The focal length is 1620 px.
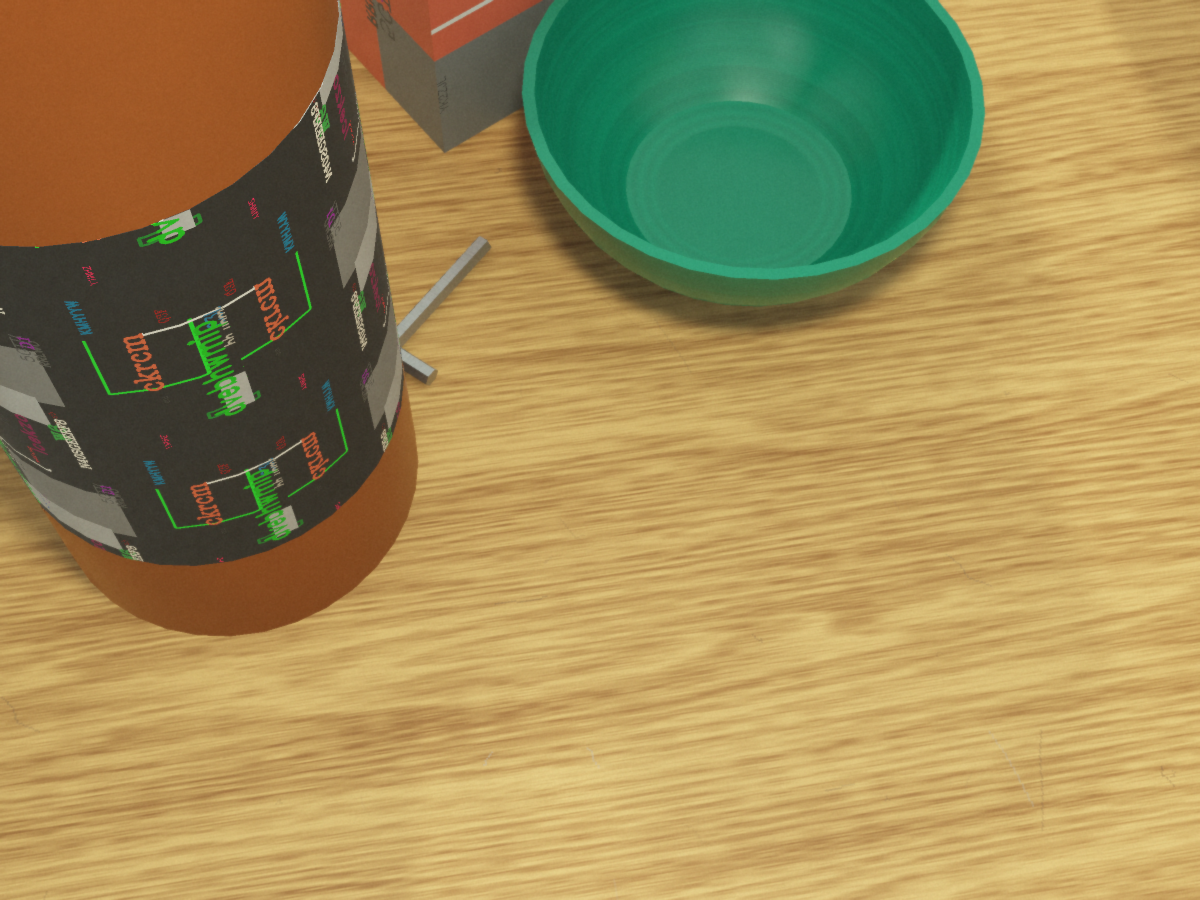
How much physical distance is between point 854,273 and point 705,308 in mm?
53

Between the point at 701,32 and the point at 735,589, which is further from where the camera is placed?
the point at 701,32

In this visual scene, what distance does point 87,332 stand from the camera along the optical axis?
0.263 meters

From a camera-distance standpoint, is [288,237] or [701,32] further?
[701,32]

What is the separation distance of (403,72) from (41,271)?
0.206m

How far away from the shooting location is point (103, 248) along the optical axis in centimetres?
24.5

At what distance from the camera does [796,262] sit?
0.426 meters

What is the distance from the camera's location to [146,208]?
24.1 cm

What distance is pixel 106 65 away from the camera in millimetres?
215

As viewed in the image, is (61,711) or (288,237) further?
(61,711)

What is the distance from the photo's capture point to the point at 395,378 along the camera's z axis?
0.351 meters

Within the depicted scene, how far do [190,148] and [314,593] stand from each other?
15.7cm

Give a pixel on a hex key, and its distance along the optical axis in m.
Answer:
(433,303), 0.419 m

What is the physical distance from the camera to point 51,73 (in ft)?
0.697

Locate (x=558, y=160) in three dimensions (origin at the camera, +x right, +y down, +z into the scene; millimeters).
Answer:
(-11, -74, 412)

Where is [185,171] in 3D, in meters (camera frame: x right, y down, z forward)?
(-0.061, -0.041, 0.239)

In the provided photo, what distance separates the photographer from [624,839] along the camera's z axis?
357 millimetres

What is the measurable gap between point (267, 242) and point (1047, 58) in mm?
283
